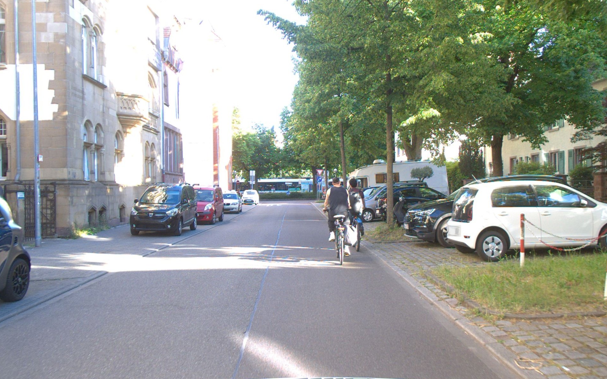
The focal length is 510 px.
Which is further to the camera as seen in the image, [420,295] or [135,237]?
[135,237]

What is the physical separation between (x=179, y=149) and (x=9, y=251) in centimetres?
2819

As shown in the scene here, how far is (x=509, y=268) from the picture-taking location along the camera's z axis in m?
8.29

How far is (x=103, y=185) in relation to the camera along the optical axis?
19761mm

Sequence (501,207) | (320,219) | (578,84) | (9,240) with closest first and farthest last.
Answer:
(9,240), (501,207), (578,84), (320,219)

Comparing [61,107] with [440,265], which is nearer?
[440,265]

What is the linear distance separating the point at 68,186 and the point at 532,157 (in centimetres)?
3001

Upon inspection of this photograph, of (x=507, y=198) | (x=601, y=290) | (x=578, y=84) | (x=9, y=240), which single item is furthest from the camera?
(x=578, y=84)

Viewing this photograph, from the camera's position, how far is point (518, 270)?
26.4 feet

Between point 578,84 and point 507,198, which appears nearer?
point 507,198

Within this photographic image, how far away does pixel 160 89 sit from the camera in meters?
29.7

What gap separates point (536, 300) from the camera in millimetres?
6315

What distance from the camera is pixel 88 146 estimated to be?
19.1 metres

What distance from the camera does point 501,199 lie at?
9798 millimetres

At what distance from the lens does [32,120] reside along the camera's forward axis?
16906 millimetres

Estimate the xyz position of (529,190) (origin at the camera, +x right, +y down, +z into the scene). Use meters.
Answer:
(4.50, 0.02, 10.21)

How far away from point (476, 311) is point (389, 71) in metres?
8.96

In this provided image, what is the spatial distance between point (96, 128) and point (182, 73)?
14644 mm

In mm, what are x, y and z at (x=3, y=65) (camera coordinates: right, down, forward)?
(-9928, -3920, 17118)

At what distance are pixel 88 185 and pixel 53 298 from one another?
1139 centimetres

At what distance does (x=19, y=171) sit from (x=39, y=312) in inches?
458

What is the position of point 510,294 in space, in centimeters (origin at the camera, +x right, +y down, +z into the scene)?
(275, 134, 682)

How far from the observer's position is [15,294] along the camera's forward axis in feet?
23.8
